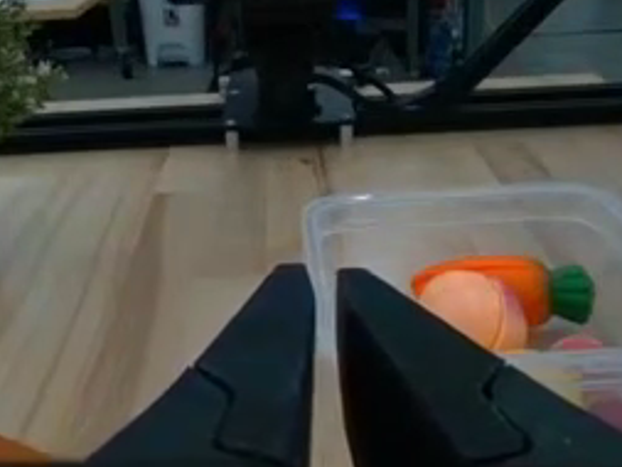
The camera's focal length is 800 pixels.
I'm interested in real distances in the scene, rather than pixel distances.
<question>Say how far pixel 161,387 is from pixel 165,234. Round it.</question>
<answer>distance from pixel 161,387 to pixel 165,234 is roughly 7 in</answer>
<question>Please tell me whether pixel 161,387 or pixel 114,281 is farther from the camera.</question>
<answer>Of pixel 161,387 and pixel 114,281, the camera is farther from pixel 114,281.</answer>
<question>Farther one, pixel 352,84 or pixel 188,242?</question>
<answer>In this photo, of pixel 352,84 and pixel 188,242, the more distant one is pixel 352,84.</answer>
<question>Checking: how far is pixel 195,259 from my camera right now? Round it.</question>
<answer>Measured from the camera, pixel 195,259 is 21 in away.</answer>
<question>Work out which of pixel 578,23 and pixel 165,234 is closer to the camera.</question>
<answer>Measured from the camera, the closer of pixel 578,23 and pixel 165,234 is pixel 165,234.</answer>
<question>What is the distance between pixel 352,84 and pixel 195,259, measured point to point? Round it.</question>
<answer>Pixel 352,84 and pixel 195,259 sit about 14 in from each other.</answer>
